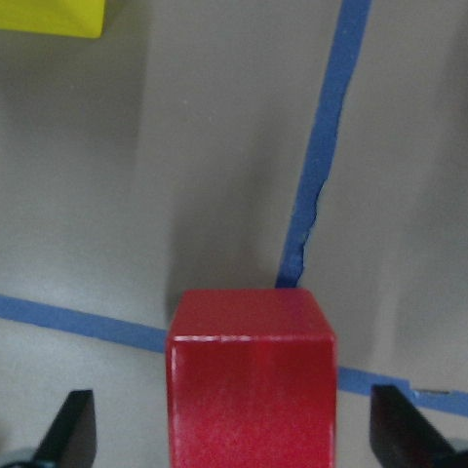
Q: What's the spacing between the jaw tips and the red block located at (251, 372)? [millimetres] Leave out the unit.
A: 37
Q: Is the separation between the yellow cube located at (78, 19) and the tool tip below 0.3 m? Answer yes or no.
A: Yes.
